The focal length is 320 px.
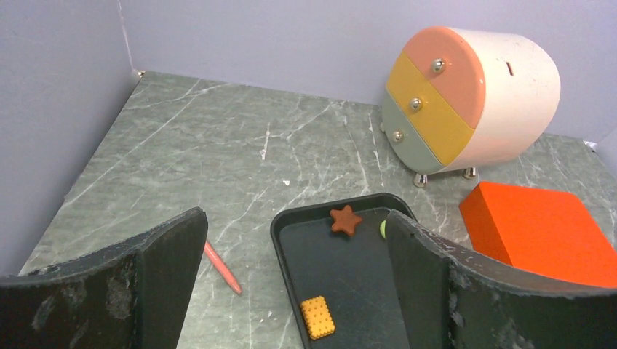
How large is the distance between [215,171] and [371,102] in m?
0.413

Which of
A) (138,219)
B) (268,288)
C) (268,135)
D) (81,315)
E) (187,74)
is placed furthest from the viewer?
(187,74)

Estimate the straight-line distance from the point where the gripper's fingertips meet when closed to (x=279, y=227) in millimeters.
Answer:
338

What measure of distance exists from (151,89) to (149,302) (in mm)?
650

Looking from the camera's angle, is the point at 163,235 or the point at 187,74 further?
the point at 187,74

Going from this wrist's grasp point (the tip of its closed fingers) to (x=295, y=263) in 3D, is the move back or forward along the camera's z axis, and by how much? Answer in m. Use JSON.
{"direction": "forward", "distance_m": 0.306}

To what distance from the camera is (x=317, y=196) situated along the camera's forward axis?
54.3 cm

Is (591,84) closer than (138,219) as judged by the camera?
No

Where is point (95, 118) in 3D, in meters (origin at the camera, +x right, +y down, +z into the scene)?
(-0.375, -0.103, 0.549)

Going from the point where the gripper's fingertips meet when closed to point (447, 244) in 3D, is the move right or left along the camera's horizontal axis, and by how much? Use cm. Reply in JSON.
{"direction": "right", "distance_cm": 5.1}

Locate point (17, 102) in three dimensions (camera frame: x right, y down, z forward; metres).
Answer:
(-0.352, -0.089, 0.377)

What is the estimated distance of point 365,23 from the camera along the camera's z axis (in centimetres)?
61.3

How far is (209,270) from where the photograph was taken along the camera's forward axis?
426 mm

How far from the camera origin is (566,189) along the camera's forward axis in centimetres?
67.9

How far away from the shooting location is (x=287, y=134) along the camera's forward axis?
630 millimetres

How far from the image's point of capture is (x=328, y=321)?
0.400 metres

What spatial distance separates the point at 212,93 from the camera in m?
0.670

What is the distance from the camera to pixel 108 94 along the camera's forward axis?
58.6cm

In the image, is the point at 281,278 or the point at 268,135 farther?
the point at 268,135

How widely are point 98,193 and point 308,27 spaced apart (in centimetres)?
47.4

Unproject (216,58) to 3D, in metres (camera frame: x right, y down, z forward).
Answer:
(-0.194, -0.252, 0.667)

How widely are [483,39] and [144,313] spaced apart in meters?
0.554

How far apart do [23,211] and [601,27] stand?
1.035 metres

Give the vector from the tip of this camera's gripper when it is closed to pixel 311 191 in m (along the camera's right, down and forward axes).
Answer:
(0.013, 0.009, 0.398)

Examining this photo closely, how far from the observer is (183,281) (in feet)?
0.398

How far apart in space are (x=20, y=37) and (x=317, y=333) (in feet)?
1.662

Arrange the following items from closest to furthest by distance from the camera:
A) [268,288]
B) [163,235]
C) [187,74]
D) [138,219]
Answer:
[163,235] < [268,288] < [138,219] < [187,74]
